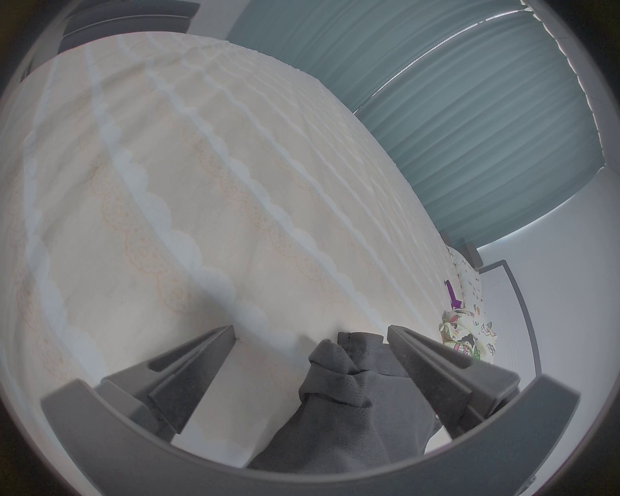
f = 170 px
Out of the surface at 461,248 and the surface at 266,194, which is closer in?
surface at 266,194

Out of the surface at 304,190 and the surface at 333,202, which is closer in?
surface at 304,190

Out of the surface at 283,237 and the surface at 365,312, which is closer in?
surface at 283,237

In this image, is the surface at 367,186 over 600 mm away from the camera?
No

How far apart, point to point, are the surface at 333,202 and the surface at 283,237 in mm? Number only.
98

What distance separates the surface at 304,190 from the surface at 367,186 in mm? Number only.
192

